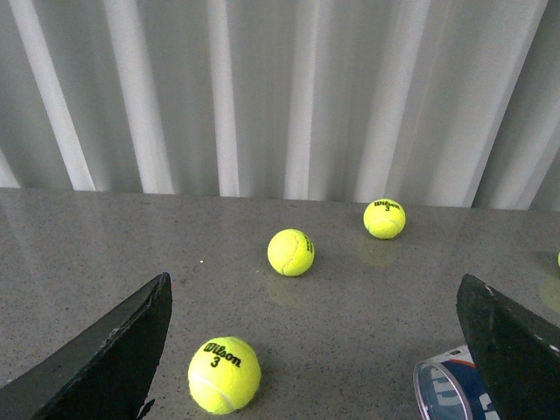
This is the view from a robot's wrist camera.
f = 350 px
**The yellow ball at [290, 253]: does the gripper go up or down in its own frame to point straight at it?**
down

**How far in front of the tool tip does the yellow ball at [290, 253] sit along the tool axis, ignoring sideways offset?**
312 millimeters

